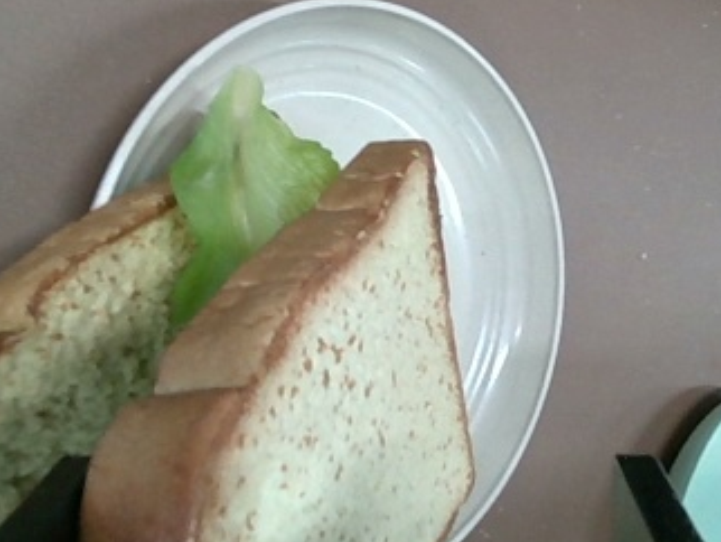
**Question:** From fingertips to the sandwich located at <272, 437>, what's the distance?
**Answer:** About 1.1 inches.

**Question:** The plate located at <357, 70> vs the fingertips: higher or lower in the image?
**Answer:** The plate located at <357, 70> is higher in the image.

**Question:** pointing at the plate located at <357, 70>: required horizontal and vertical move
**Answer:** 0.4 inches left and 3.0 inches up, then it's aligned.

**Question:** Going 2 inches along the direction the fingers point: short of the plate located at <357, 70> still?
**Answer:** Yes

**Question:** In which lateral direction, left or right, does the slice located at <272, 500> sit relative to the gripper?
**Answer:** Hmm, left.

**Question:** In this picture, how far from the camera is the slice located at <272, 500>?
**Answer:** It's 5.7 inches away.

